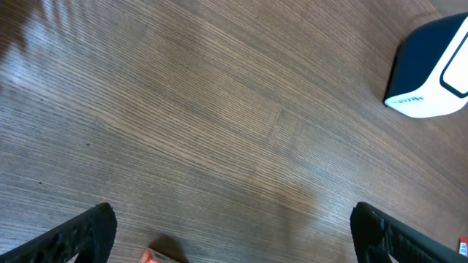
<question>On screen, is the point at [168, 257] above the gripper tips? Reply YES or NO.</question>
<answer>NO</answer>
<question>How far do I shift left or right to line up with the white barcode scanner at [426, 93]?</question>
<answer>9 in right</answer>
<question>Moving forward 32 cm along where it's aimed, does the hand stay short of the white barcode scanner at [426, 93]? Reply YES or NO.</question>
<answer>NO</answer>
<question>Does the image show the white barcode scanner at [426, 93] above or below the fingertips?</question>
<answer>above</answer>
